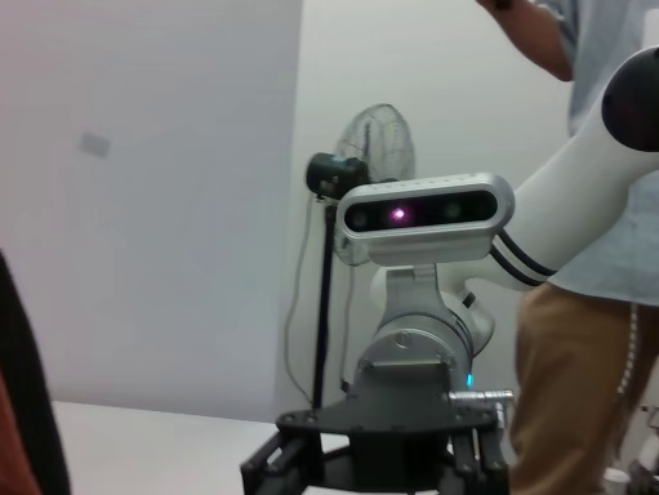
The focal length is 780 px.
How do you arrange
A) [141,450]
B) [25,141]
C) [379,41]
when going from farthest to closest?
[379,41] → [25,141] → [141,450]

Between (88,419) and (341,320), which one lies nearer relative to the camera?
(88,419)

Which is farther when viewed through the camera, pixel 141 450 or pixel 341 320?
pixel 341 320

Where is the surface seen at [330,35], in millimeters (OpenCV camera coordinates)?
(3, -475, 1750)

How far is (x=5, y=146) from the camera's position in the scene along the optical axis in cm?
77.2

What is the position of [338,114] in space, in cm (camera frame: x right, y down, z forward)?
(2.0, -30.2, 177.1)

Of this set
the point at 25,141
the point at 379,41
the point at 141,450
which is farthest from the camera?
the point at 379,41

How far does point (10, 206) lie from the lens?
0.778 meters

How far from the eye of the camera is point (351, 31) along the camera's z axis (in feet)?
5.752

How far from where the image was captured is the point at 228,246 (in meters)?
0.795

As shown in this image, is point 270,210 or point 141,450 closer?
point 141,450

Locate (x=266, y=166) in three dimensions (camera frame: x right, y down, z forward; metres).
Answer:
(-0.064, -0.082, 0.789)

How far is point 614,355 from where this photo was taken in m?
0.844

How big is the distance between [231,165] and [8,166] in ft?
0.730

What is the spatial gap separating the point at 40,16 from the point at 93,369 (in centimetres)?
35.7

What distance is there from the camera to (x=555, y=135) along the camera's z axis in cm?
179.6

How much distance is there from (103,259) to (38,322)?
0.093m

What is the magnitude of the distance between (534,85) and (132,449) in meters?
1.372

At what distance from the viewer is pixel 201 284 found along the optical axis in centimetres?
79.6

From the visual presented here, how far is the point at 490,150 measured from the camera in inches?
70.75

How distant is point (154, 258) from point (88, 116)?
0.513ft

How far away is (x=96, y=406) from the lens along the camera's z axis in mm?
788

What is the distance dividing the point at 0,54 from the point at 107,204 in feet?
0.587
